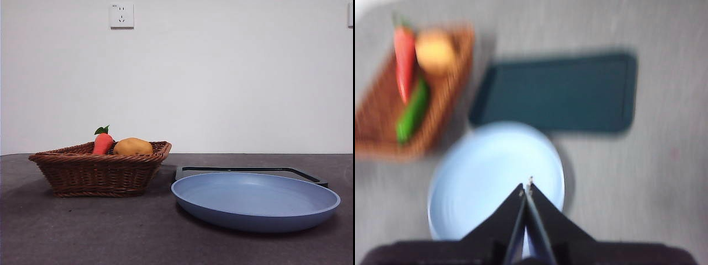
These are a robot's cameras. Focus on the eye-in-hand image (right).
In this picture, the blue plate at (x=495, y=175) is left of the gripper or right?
My answer: left.

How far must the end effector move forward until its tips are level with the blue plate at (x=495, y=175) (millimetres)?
238 millimetres more.

